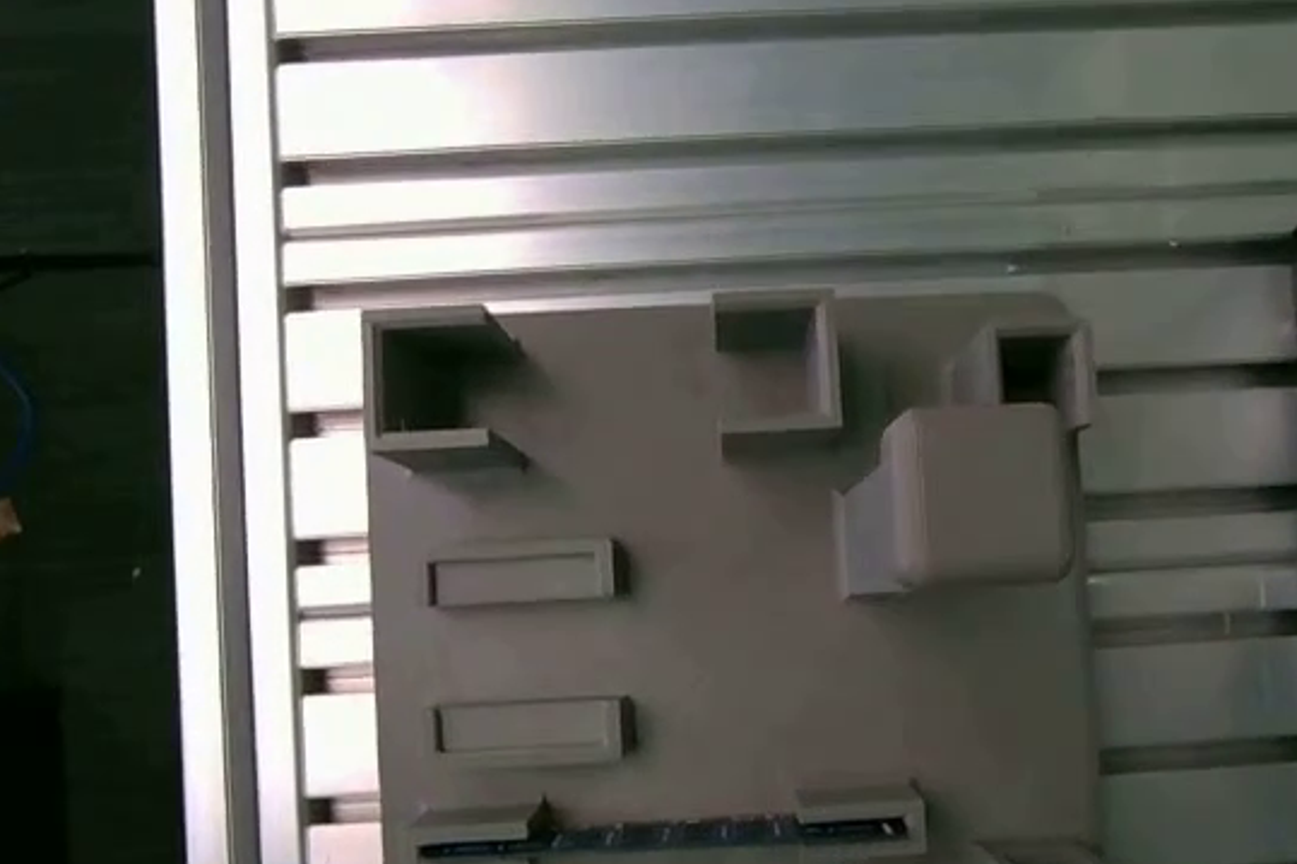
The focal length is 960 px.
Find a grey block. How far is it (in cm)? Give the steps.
Position in the image: (966, 504)
Endpoints: (945, 409), (959, 582)
Size in pixels = √((959 - 945)² + (582 - 409)²) = 174 px
Physical size ≈ 2.8 cm
Depth = focal length · physical size / size in pixels = 960 · 2.8 / 174 = 15.4 cm
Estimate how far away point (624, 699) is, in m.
0.28
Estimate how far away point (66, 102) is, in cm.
114.5
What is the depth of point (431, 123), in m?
0.30
